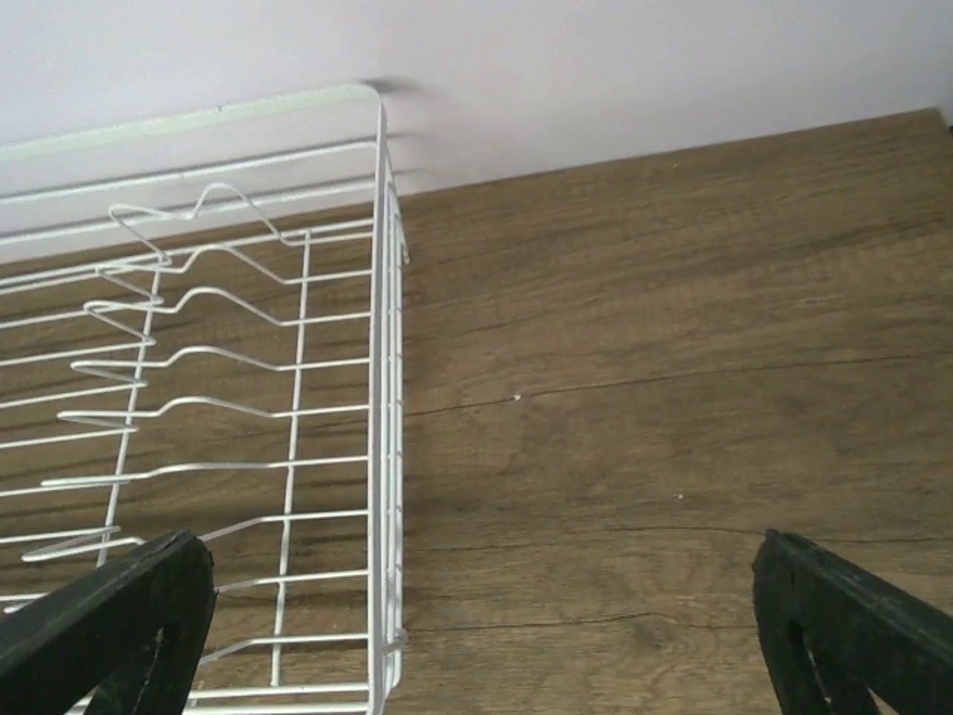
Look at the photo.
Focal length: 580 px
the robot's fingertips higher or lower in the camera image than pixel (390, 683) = higher
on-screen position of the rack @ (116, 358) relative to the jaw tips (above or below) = above
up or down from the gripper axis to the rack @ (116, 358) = down
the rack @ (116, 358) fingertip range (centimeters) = 40.0
